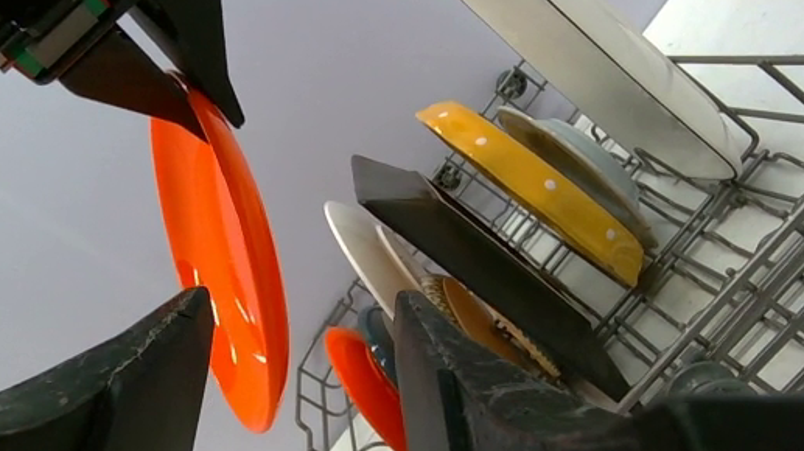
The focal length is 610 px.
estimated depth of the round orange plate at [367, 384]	451mm
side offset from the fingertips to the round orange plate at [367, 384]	38mm right
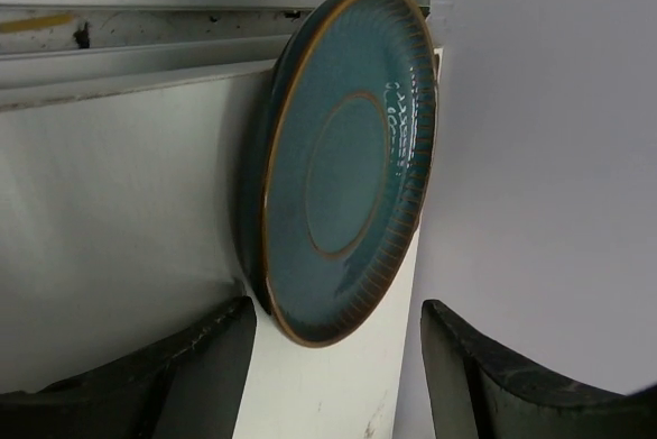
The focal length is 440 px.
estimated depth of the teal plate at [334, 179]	174mm
